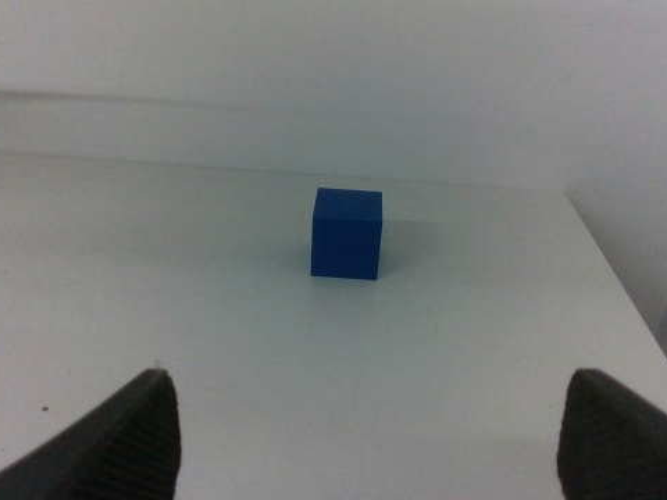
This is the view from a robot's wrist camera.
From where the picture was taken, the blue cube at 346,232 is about 45.6 cm away.
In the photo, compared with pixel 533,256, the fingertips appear lower.
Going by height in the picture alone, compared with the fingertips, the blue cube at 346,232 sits higher.
